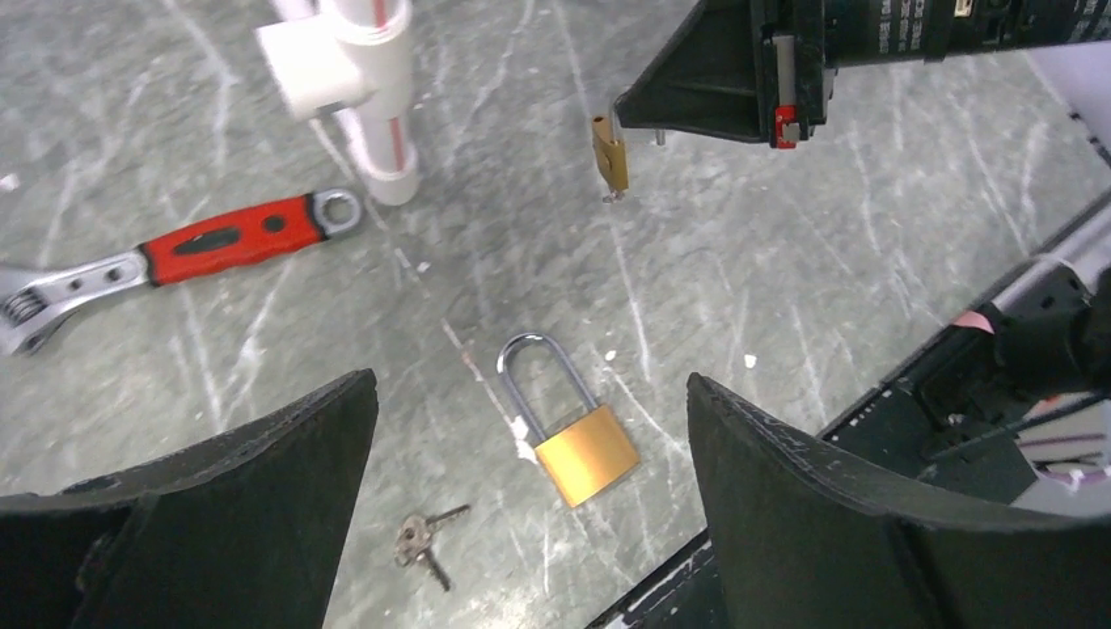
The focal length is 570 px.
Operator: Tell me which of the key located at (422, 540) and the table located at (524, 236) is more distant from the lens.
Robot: table
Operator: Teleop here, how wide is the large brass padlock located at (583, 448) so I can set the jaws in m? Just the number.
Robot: 0.047
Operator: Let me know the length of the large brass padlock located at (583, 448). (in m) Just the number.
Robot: 0.115
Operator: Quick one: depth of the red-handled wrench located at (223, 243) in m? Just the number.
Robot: 0.351
